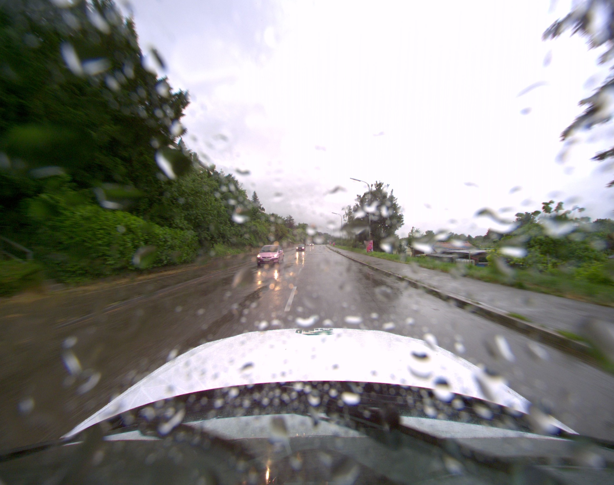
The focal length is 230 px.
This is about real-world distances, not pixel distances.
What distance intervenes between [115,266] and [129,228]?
163cm

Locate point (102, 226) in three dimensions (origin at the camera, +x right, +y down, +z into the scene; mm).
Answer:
(-7876, -529, 8658)

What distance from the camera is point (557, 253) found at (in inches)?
635

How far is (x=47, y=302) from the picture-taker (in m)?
6.33

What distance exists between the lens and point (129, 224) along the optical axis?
976cm

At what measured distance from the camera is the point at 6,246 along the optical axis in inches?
300

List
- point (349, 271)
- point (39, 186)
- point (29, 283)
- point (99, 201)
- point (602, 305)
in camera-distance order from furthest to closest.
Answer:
1. point (349, 271)
2. point (99, 201)
3. point (39, 186)
4. point (29, 283)
5. point (602, 305)

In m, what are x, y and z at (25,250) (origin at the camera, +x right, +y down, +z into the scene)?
(-10.13, 0.32, 8.14)

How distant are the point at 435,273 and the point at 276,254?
11220mm

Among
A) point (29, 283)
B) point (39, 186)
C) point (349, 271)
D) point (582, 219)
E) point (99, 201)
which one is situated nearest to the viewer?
point (29, 283)

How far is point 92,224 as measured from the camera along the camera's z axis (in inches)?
331

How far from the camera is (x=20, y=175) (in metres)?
7.47

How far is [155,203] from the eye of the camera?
39.4ft

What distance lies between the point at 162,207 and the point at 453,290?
13.8m

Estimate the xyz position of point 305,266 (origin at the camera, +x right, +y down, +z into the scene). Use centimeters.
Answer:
(-36, 167, 1537)

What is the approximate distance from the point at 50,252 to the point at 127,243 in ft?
7.09

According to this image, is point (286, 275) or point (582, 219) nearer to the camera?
point (286, 275)

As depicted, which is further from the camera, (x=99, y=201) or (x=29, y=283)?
(x=99, y=201)

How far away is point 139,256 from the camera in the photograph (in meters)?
10.7

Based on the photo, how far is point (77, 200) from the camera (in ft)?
27.9

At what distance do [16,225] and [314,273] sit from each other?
12090mm

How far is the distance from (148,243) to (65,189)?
3.44 metres
